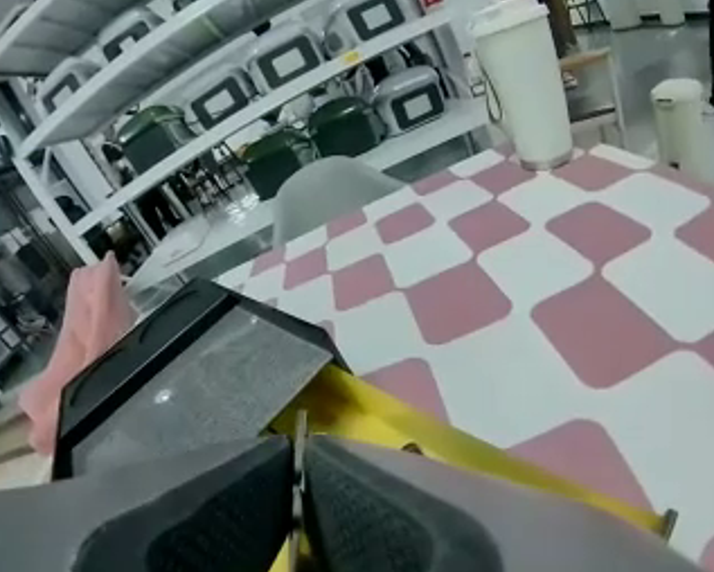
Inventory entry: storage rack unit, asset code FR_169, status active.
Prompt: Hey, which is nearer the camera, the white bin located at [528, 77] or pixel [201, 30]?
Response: the white bin located at [528, 77]

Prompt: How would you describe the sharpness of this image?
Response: Somewhat soft and blurry.

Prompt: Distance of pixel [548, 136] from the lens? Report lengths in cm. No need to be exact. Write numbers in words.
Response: thirty-six centimetres

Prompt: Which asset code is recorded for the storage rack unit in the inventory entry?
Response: The recorded asset code is FR_169.

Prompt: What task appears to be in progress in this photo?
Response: The gripper appears to be handling or reaching towards a yellow and black object, although the exact task is unclear.

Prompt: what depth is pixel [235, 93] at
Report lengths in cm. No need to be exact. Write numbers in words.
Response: one hundred twenty-three centimetres

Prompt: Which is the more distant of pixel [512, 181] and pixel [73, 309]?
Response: pixel [73, 309]

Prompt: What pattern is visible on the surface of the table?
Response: A pink and white checked pattern.

